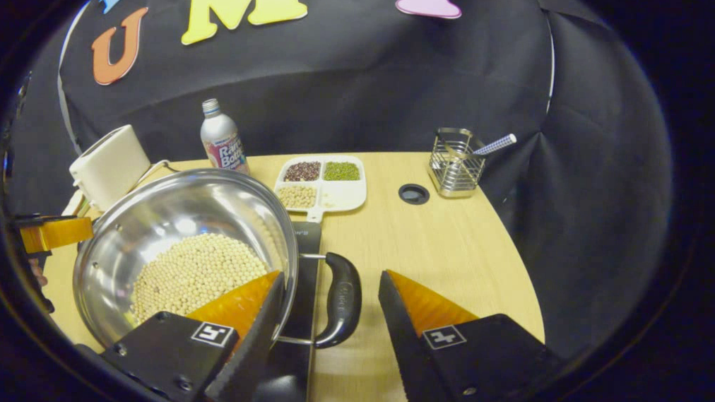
Query: What's the camera's distance to the steel pot seen at (183,211)?
Result: 22.2 centimeters
Query: Along the viewing direction, how far away is the black induction cooktop seen at (296,352)?
Result: 15.1 centimeters
Query: Estimate the camera's range to the bottle seen at (222,140).
Result: 30.0 centimeters
Query: How far off is point (463,275) from whoever took this picture?
Result: 26.0 centimeters
Query: How far does the camera sit from point (414,103)?
Result: 54.4 centimeters
Query: Quick one: depth of point (514,265)?
Result: 26.3 centimeters
Query: So how far away from us is point (465,188) in this picture?
Result: 35.9 centimeters
